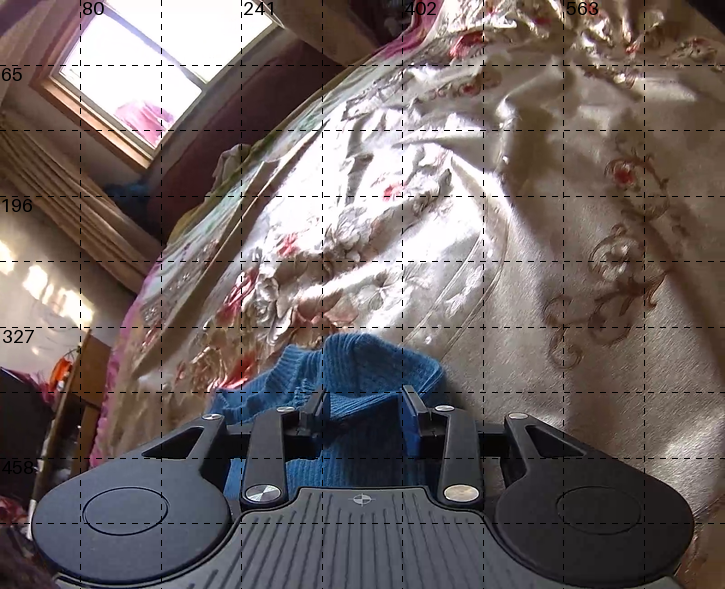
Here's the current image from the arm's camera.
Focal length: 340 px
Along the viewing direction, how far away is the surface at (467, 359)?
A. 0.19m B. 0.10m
A
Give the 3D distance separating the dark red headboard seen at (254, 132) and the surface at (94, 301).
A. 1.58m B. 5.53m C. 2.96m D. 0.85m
A
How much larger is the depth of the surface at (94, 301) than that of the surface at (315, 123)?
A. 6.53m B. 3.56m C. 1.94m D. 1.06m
D
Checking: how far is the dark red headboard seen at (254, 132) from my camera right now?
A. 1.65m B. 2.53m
A
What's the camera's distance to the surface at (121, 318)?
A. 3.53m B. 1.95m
B
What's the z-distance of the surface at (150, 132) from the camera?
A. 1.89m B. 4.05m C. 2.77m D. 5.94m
A
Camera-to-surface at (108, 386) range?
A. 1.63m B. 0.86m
B
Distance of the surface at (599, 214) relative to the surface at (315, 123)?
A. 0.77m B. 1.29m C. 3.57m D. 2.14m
A
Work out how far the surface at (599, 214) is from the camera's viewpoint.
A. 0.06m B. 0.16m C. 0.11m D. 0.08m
B
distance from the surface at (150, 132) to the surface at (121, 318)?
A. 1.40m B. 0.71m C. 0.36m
A
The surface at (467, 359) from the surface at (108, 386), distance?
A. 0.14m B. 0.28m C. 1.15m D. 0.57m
C
